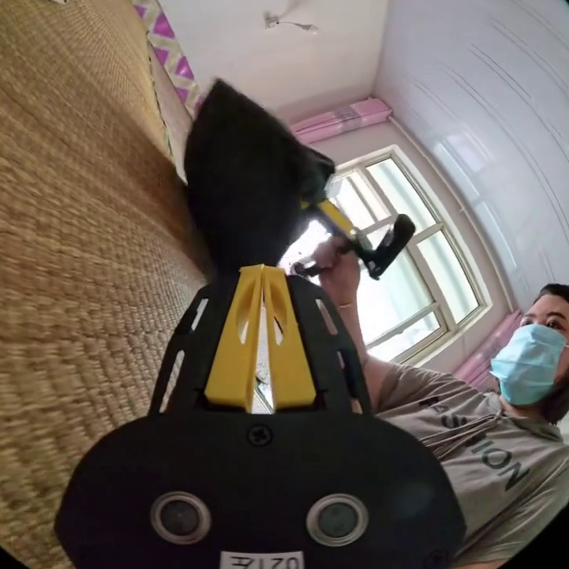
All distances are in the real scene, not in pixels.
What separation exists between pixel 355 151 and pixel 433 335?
9.812 feet

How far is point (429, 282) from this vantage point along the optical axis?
9.458 ft

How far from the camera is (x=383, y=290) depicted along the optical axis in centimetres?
298.6

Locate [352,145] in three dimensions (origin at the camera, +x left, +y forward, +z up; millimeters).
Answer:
(-1097, 2948, 2118)

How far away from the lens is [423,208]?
3.000 metres

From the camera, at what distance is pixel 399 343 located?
9.639ft

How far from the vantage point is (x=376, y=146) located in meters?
2.934

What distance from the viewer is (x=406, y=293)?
9.710ft

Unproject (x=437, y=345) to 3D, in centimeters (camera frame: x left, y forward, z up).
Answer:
(-227.1, 282.0, -93.0)

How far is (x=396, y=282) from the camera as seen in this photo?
2.981 metres

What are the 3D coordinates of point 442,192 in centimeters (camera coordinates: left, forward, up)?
(-247.6, 276.9, 134.0)

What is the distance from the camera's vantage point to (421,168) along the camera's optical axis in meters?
2.841

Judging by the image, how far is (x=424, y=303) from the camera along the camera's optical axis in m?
2.921

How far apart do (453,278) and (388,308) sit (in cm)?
121.5
